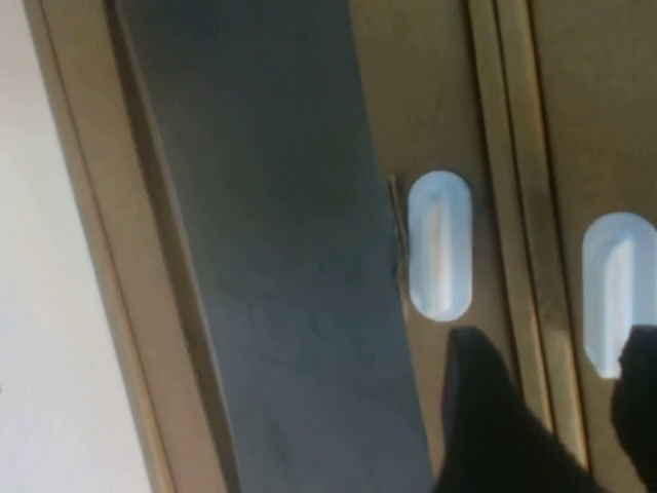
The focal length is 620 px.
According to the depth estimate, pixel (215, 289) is 19.7 cm from the camera.
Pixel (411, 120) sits 14.9 cm from the camera.
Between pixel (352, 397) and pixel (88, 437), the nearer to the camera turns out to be pixel (352, 397).
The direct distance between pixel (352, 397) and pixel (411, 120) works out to 8.3 cm.
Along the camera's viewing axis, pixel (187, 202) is 19.4 cm out.
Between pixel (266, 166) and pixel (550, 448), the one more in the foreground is pixel (550, 448).
